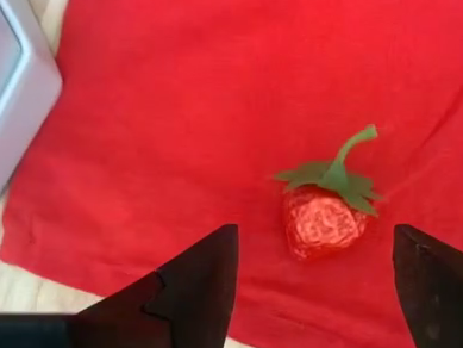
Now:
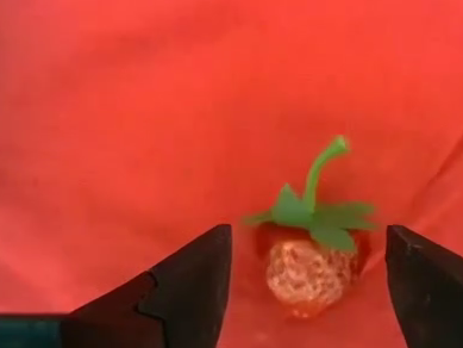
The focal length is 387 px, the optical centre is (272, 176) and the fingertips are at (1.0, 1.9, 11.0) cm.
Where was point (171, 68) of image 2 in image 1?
[217, 53]
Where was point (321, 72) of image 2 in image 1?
[339, 56]
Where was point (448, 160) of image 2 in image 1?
[438, 124]
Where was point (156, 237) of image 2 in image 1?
[204, 186]
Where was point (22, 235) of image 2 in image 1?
[96, 184]
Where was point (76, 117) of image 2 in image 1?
[141, 91]
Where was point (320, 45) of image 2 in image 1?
[339, 35]
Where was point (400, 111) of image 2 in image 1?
[401, 86]
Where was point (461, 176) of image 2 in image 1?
[449, 136]
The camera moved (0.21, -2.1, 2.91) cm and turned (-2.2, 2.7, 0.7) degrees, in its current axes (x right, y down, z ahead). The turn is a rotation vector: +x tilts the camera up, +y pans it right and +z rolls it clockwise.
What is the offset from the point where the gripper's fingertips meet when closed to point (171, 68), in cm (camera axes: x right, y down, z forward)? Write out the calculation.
In image 1: (217, 53)
Lens distortion: small
Corrected for the turn = (217, 53) rotated by (2.2, -2.7, -0.7) degrees = (196, 36)
Parallax in y = 36 − 68 = -32 px
Pixels from centre = 36 − 176 = -140 px
Depth = (focal length × move down − pixels from centre × move ahead) ÷ parallax = (387 × (-2.1) − (-140) × 2.91) ÷ (-32) = (-812.7 − (-407.4)) ÷ (-32) = -405.3 ÷ (-32) = 12.7 cm
Right of the camera = (x − centre x) × depth ÷ focal length = (171 − 272) × 12.7 ÷ 387 = -3.3 cm
Down from the camera = (y − centre y) × depth ÷ focal length = (68 − 176) × 12.7 ÷ 387 = -3.5 cm
From the fingertips = (right, down, depth) − fingertips = (-3.3, -3.5, 12.7) − (1.0, 1.9, 11.0) = (-4.3, -5.4, 1.7) cm
Between the fingers? no
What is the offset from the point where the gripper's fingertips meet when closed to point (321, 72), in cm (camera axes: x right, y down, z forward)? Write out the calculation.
In image 1: (339, 56)
Lens distortion: small
Corrected for the turn = (339, 56) rotated by (2.2, -2.7, -0.7) degrees = (320, 40)
Parallax in y = 40 − 72 = -32 px
Pixels from centre = 40 − 176 = -136 px
Depth = (focal length × move down − pixels from centre × move ahead) ÷ parallax = (387 × (-2.1) − (-136) × 2.91) ÷ (-32) = (-812.7 − (-395.76)) ÷ (-32) = -416.94 ÷ (-32) = 13.0 cm
Right of the camera = (x − centre x) × depth ÷ focal length = (321 − 272) × 13.0 ÷ 387 = 1.6 cm
Down from the camera = (y − centre y) × depth ÷ focal length = (72 − 176) × 13.0 ÷ 387 = -3.5 cm
From the fingertips = (right, down, depth) − fingertips = (1.6, -3.5, 13.0) − (1.0, 1.9, 11.0) = (0.6, -5.4, 2.0) cm
Between the fingers? no
